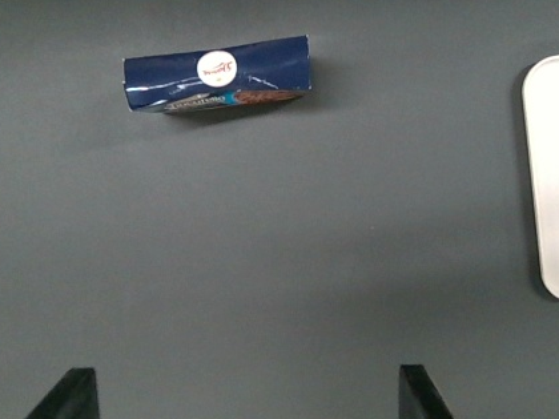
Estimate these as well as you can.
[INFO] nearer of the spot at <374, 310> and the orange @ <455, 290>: No orange in this image.
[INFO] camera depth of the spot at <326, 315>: 55 centimeters.
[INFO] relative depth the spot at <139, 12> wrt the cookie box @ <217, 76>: 8 centimeters.
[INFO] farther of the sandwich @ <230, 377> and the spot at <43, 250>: Not visible.
